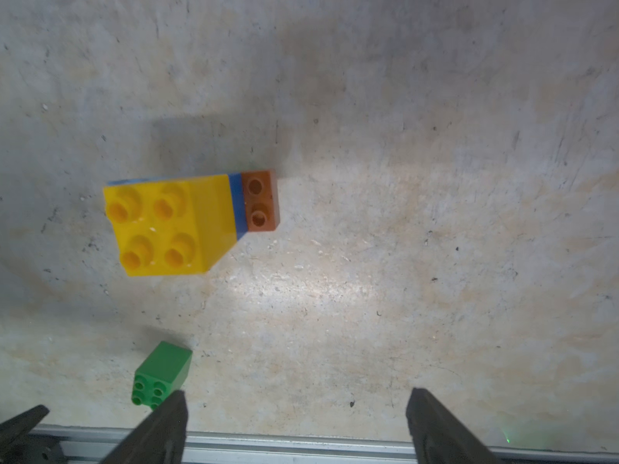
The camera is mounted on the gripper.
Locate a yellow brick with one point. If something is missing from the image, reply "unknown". [160, 229]
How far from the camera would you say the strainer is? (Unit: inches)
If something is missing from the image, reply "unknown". unknown
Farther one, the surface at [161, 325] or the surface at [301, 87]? The surface at [161, 325] is further.
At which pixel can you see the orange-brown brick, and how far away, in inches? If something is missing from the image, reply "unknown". [260, 201], 5.7 in
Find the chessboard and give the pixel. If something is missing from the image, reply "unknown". unknown
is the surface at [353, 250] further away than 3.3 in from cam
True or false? True
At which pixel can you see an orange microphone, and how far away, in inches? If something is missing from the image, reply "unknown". unknown
